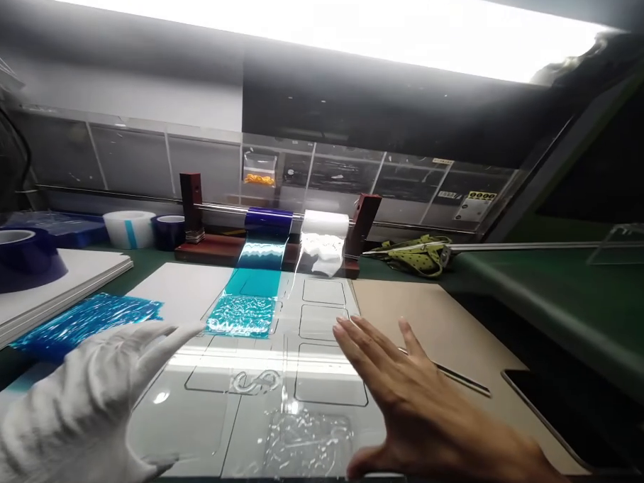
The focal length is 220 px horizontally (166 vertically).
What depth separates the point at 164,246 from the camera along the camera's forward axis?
0.689 metres

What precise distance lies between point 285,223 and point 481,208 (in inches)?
28.05

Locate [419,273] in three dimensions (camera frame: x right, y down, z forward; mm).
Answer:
(339, 148, 795)

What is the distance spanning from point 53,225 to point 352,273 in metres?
0.935

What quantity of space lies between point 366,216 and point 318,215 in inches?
5.61

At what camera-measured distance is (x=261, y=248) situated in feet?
2.115

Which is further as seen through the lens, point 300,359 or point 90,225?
point 90,225

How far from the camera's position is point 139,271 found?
580 millimetres

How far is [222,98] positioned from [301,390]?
90.0 cm

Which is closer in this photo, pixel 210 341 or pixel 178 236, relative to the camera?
pixel 210 341

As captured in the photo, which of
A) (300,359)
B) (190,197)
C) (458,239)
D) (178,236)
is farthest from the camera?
(458,239)

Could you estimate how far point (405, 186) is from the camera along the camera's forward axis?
74.9 centimetres

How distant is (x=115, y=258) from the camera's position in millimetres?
571

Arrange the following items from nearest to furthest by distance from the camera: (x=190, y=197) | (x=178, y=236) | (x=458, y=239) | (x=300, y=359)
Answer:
(x=300, y=359) < (x=190, y=197) < (x=178, y=236) < (x=458, y=239)

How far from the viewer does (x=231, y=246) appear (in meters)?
0.683

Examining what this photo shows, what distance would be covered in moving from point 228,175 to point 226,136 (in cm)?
67.2

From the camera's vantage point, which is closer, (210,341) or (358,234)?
(210,341)

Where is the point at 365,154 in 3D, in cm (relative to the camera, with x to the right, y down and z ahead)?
(13.1, -34.9, 66.0)

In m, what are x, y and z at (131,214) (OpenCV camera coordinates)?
(-0.609, -0.115, 0.667)

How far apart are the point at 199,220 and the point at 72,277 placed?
1.085ft

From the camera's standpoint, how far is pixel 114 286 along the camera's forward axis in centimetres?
51.1

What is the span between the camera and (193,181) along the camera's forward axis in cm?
58.0

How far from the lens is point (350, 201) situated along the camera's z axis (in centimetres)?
84.2
